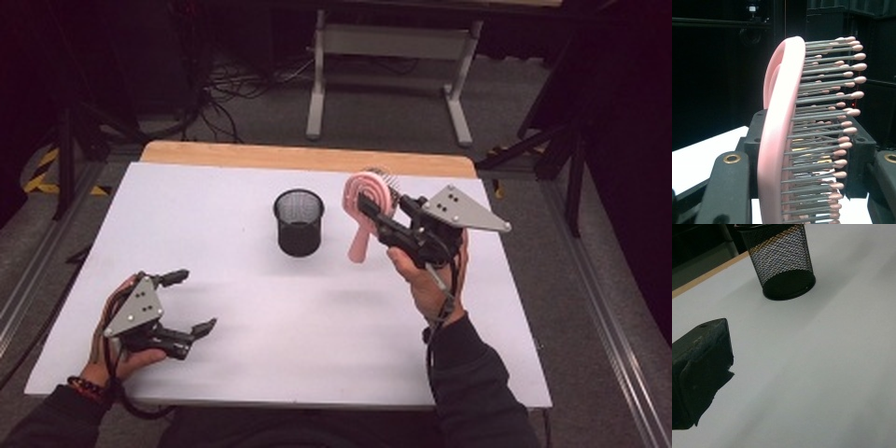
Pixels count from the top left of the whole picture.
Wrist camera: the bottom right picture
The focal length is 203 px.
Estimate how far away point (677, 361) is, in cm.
6.2
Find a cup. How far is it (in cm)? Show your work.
Position in the image: (782, 264)
Edges: (753, 263), (808, 252)
Apparent span = √((808 − 753)² + (263 − 252)²) = 56 px
Real span ≈ 7.6 cm
Depth = focal length × real span / apparent span = 203 × 7.6 / 56 = 27.6 cm
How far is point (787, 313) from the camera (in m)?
0.262
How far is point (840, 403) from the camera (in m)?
0.155
